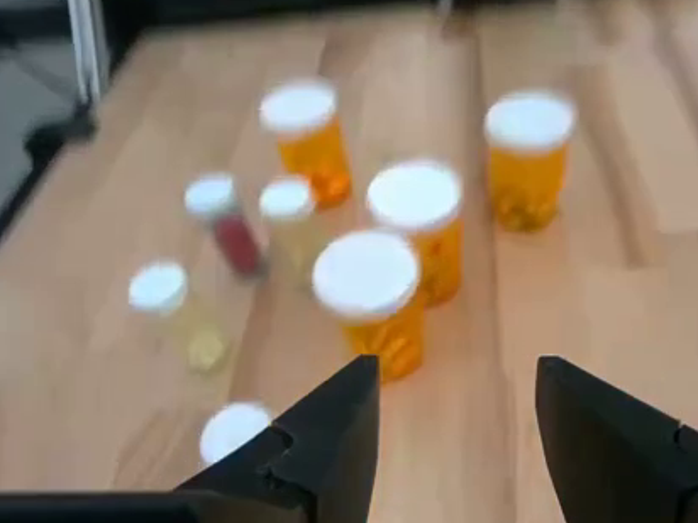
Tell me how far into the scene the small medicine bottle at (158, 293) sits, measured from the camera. The camera is 246 mm from the small medicine bottle at (158, 293).
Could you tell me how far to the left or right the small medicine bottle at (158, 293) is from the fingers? Something like 125 mm to the left.
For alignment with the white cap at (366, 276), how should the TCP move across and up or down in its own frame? The in-plane displacement from the gripper axis to the white cap at (366, 276) amounts to 30 mm to the left and 23 mm down.
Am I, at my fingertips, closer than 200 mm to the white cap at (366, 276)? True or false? True
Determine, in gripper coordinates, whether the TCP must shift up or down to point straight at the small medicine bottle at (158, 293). In gripper coordinates, the vertical direction toward the small medicine bottle at (158, 293) is down.
